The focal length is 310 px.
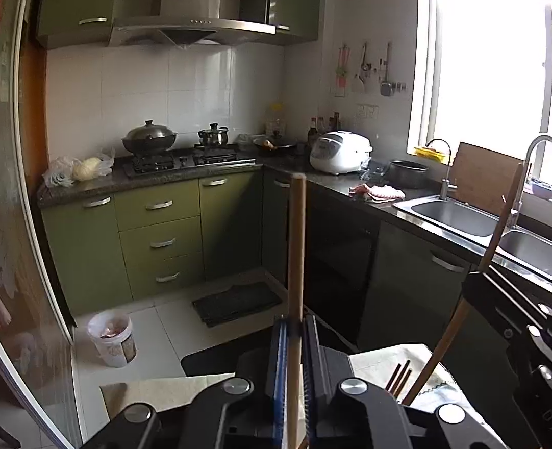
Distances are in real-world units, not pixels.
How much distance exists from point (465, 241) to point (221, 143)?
151.6 centimetres

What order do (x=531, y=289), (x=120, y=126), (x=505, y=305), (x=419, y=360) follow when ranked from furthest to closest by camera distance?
(x=120, y=126) → (x=531, y=289) → (x=419, y=360) → (x=505, y=305)

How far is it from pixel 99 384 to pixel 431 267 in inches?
60.55

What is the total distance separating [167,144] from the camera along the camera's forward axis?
1682 millimetres

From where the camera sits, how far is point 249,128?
2.29 meters

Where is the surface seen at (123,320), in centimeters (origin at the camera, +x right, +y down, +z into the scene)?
(-77.4, 46.8, 139.9)

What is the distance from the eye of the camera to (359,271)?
1299mm

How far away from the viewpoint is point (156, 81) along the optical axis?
182.3 cm

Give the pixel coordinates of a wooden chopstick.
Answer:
(296, 262)

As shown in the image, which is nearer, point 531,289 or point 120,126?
point 531,289

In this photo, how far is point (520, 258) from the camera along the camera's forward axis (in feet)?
3.15

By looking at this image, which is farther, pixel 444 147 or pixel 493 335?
pixel 444 147

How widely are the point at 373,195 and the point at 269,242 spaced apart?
2.924 feet

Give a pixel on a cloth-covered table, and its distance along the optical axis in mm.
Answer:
(152, 391), 460 mm

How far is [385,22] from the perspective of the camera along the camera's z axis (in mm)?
1502

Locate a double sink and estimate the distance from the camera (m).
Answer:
[542,254], 0.894 m

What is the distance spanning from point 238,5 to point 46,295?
218.1 cm

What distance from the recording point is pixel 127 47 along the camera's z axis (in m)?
1.63

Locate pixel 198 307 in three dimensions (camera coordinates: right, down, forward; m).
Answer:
(-0.466, 0.491, 1.793)

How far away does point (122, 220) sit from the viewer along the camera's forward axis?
1502mm
